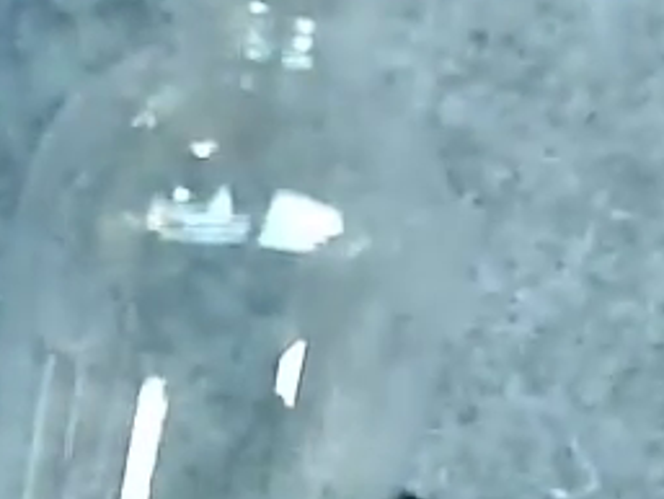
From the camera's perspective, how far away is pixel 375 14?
0.397 feet

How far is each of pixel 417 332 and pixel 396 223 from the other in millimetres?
13

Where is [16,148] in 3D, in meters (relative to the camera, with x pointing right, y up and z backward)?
(-0.034, 0.011, -0.123)

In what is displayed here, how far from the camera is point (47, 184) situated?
122mm

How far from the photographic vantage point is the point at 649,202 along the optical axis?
5.17 inches

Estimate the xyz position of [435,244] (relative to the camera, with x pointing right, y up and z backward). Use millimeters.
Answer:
(11, 0, -127)

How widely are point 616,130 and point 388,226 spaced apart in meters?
0.026

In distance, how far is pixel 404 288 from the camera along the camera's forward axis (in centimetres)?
12.6

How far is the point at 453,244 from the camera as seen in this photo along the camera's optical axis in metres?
0.129

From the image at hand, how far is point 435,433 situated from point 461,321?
0.014 meters

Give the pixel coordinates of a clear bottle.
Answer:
(205, 311)

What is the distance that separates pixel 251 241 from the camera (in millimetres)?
121

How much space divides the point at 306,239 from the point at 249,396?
19 mm

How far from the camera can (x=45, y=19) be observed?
0.391 ft

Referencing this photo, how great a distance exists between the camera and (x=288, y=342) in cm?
12.5
